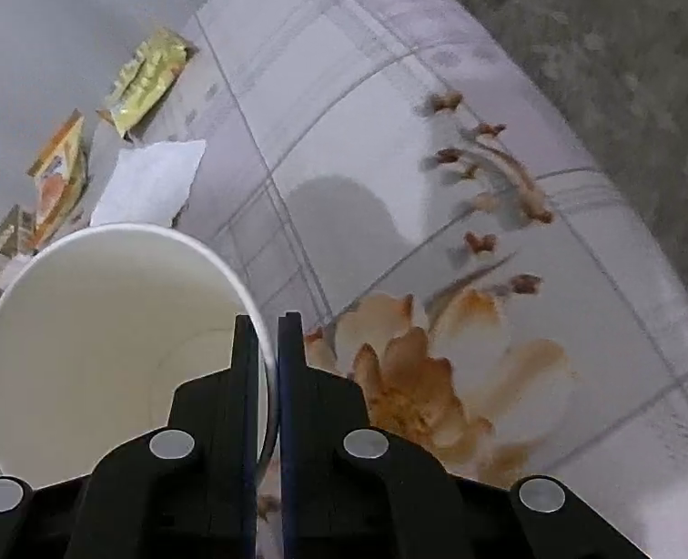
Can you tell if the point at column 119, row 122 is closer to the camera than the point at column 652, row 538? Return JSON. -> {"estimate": false}
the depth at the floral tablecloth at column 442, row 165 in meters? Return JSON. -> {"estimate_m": 0.225}
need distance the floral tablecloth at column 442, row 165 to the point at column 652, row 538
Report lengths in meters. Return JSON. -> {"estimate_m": 0.162}
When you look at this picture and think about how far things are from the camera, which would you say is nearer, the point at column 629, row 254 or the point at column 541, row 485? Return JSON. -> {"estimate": "point at column 541, row 485"}
